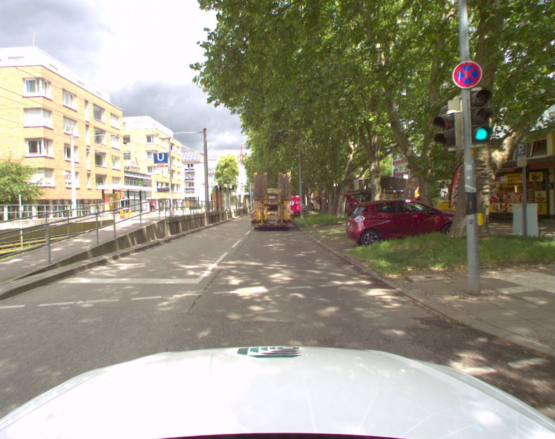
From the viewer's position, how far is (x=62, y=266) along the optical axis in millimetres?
8720

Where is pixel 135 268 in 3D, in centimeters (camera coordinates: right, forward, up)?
(-359, 942, -119)

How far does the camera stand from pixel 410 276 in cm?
785

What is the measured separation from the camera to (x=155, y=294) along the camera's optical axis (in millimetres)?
6646

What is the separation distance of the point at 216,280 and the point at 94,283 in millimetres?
2447

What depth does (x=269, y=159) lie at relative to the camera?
51074 mm

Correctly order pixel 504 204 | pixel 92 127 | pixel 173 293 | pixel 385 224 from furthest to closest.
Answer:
pixel 92 127 → pixel 504 204 → pixel 385 224 → pixel 173 293

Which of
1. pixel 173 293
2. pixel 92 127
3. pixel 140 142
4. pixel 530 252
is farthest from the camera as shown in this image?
pixel 140 142

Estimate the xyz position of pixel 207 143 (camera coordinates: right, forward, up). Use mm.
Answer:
(-5423, 28659, 5750)

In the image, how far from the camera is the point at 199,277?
820cm

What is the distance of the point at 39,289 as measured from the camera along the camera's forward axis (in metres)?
7.01

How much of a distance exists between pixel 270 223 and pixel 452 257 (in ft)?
49.5

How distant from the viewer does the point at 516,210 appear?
11615 millimetres

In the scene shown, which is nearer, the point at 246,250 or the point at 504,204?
the point at 246,250

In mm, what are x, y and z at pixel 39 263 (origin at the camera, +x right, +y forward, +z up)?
(-5513, 8584, -996)

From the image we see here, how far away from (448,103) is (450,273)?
3348 mm

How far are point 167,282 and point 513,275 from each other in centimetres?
658

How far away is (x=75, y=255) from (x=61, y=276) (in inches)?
57.2

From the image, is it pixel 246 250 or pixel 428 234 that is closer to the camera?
pixel 428 234

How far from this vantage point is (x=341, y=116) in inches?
629

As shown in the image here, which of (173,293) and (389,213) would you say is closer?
(173,293)

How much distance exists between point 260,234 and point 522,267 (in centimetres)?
1382

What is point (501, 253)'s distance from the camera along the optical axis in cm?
829
